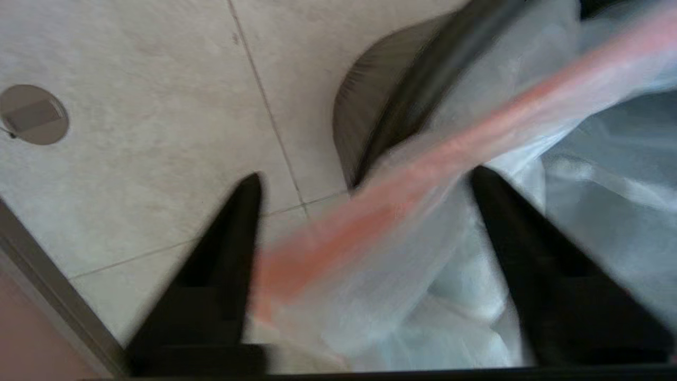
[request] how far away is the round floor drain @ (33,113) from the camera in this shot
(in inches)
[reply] 13.7 inches
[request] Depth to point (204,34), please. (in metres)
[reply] 0.339 metres
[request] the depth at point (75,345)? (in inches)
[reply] 16.1 inches
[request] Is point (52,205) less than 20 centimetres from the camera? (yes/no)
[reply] no
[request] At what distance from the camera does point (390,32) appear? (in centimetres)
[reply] 35.6 centimetres
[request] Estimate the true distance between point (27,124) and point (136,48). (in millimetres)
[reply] 139 millimetres
